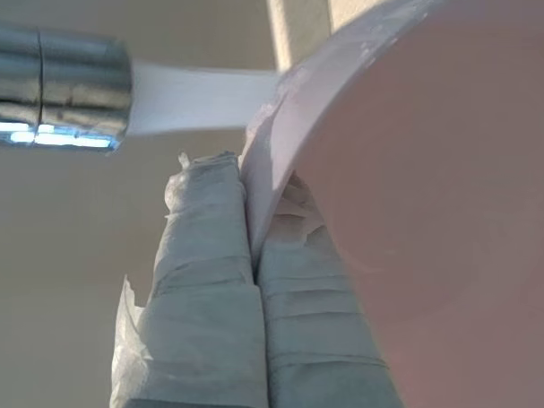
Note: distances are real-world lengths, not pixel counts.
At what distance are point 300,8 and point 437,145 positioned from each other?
33.4 centimetres

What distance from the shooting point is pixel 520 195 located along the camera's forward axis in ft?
0.606

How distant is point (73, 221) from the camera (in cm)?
47.7

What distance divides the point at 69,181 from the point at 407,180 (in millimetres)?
359

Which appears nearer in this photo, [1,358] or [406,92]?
[406,92]

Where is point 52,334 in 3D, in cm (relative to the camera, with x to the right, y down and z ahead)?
(-20.0, 11.9, 50.3)

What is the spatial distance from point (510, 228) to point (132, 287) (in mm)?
394

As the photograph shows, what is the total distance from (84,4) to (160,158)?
140 millimetres

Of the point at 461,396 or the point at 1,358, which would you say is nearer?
the point at 461,396

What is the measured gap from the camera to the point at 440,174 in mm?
175

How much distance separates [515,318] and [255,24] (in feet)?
1.185

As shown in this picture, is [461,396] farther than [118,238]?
No

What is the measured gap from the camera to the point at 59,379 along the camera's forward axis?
52.1 cm

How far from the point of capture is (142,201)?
49.9cm

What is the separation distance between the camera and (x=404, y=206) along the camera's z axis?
0.579ft

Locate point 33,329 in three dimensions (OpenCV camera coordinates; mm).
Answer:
(-214, 113, 493)

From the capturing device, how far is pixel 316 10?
0.452 metres

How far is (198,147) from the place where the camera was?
0.504 metres

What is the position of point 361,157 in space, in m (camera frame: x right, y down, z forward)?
(0.024, -0.013, 0.164)

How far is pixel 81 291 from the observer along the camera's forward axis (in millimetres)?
502

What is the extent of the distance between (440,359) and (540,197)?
0.057 meters
